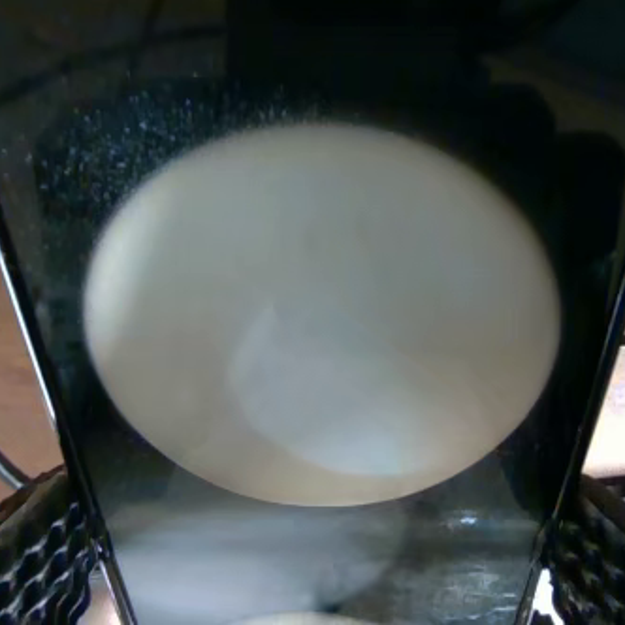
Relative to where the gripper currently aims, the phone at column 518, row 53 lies 1.9 centimeters to the right and 6.6 centimeters up.
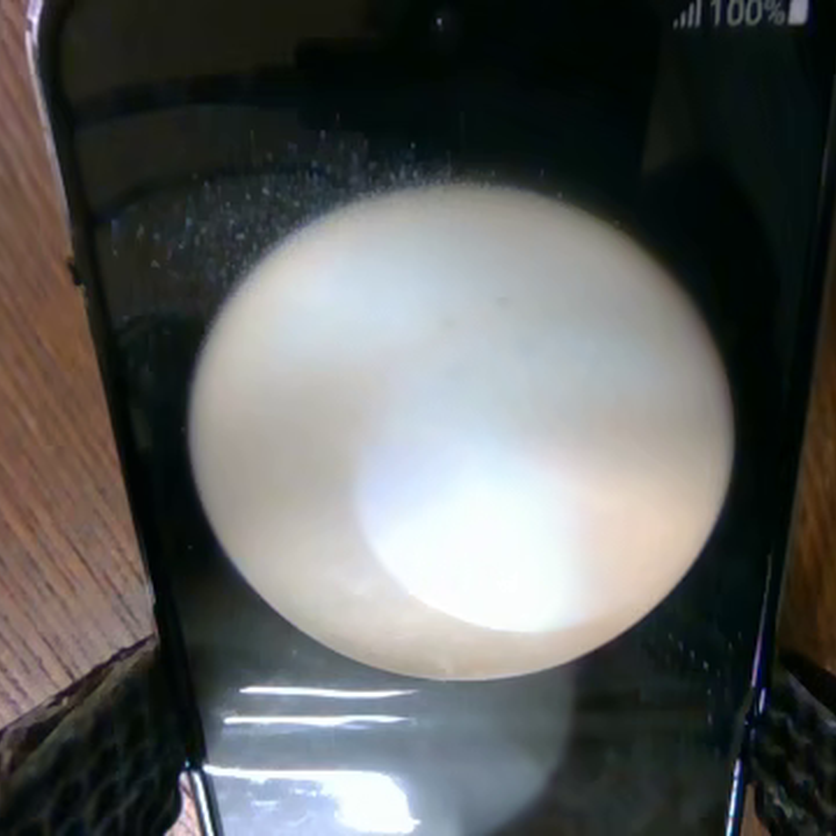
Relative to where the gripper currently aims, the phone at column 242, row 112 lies 2.1 centimeters to the left and 6.7 centimeters up.
